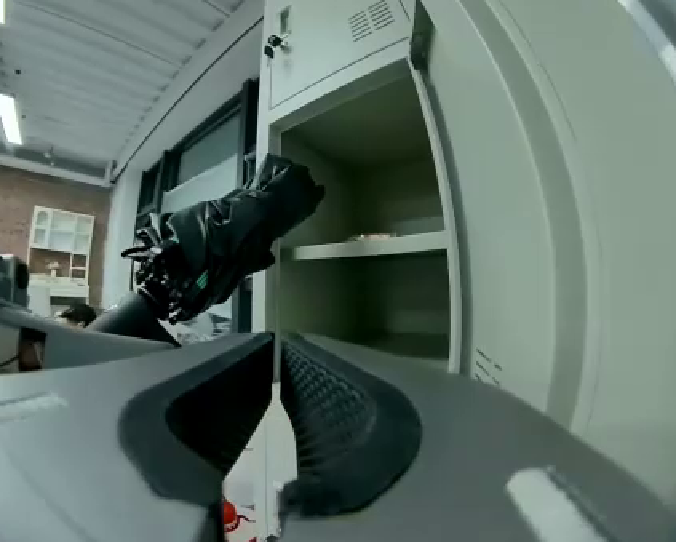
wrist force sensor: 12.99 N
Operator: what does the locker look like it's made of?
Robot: It looks like painted sheet metal.
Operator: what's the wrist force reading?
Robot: The wrist force sensor reads 12.99 N.
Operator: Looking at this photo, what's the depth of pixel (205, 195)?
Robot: 168.6 cm
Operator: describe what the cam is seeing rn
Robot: A gripper's dark padded jaws sit in front of an open pale locker with a shelf, with another arm wrapped in black material reaching in from the left and a room with a brick wall behind.
